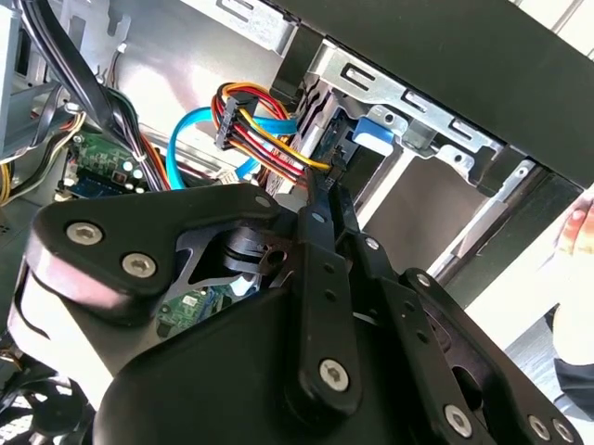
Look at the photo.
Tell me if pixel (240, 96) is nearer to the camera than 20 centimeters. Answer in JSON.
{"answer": true}

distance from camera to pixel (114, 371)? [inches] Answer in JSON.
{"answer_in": 2.5}

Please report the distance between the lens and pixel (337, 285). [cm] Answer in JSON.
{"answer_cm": 8.8}

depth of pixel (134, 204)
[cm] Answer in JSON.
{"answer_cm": 8.4}

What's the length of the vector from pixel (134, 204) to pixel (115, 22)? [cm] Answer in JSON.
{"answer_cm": 18.7}

